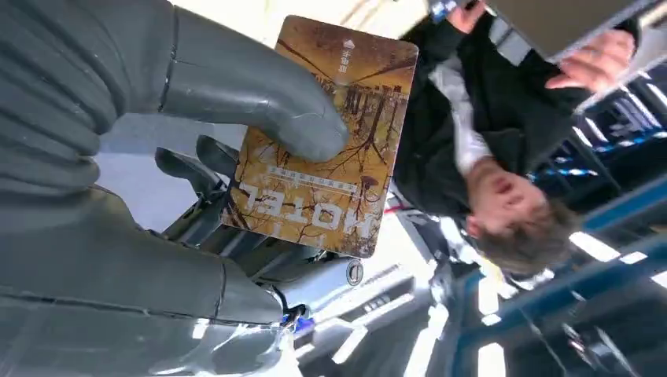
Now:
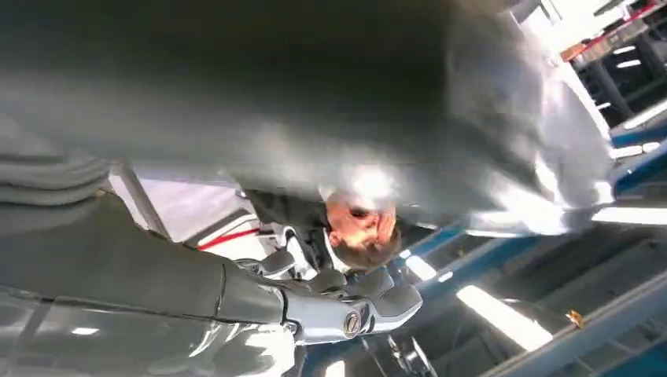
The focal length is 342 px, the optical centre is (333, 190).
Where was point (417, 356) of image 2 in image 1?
[609, 351]
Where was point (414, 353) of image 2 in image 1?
[604, 347]
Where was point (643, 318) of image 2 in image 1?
out of view
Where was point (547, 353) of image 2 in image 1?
out of view
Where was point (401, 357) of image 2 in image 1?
[585, 350]
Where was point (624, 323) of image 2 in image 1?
out of view
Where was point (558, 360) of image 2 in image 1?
out of view
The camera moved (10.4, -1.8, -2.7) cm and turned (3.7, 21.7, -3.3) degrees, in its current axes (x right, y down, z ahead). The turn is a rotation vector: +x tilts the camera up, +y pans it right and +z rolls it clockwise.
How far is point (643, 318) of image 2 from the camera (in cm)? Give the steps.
In image 1: out of view, so can't triangulate
Depth ≈ 200.2 cm
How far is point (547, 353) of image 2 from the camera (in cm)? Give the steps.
In image 1: out of view, so can't triangulate
Depth ≈ 202.9 cm
